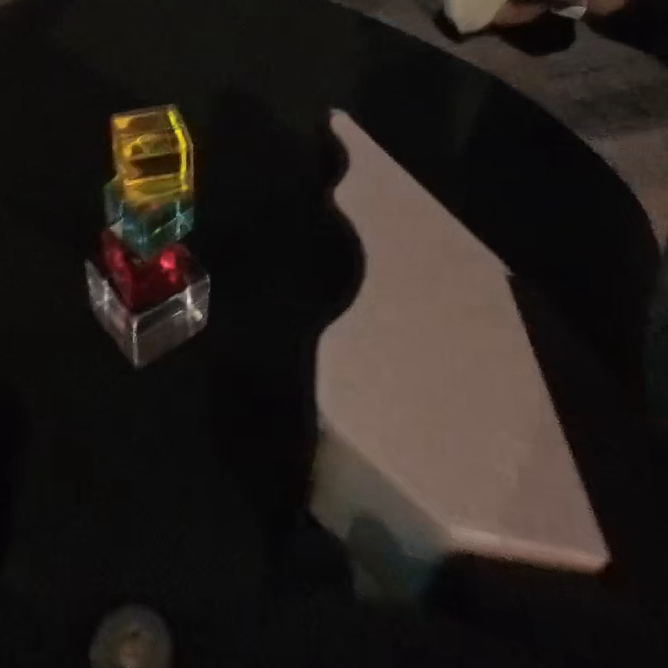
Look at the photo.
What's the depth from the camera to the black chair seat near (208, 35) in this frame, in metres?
0.418

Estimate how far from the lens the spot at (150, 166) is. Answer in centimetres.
22.7

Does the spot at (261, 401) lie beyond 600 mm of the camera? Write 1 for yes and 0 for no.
0

